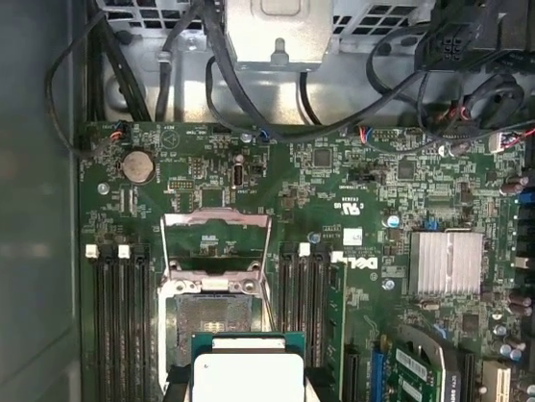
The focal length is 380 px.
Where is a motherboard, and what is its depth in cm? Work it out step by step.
Position in the image: (382, 252)
Edges: (81, 281), (526, 292)
Size in pixels = √((526 − 81)² + (292 − 281)²) = 445 px
Actual size ≈ 31.4 cm
Depth = focal length × actual size / size in pixels = 380 × 31.4 / 445 = 26.8 cm
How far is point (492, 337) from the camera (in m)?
0.27
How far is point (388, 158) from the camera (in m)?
0.26
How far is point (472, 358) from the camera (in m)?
0.26
